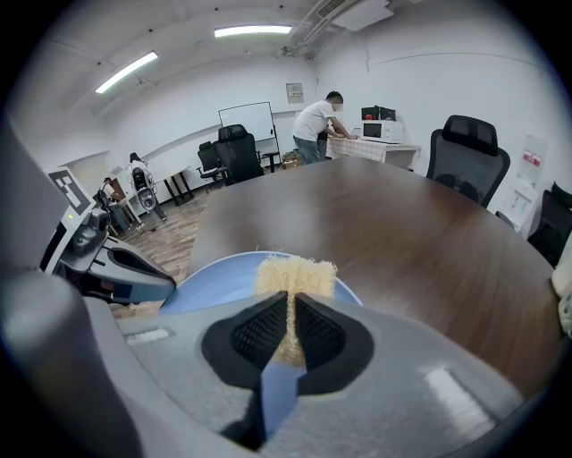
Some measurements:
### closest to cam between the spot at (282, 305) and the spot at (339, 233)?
the spot at (282, 305)

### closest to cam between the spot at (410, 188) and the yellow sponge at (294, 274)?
the yellow sponge at (294, 274)

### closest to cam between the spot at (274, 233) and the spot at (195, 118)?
the spot at (274, 233)

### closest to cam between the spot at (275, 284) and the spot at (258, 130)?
the spot at (275, 284)

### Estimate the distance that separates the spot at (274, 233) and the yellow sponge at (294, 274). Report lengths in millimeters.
about 150 millimetres

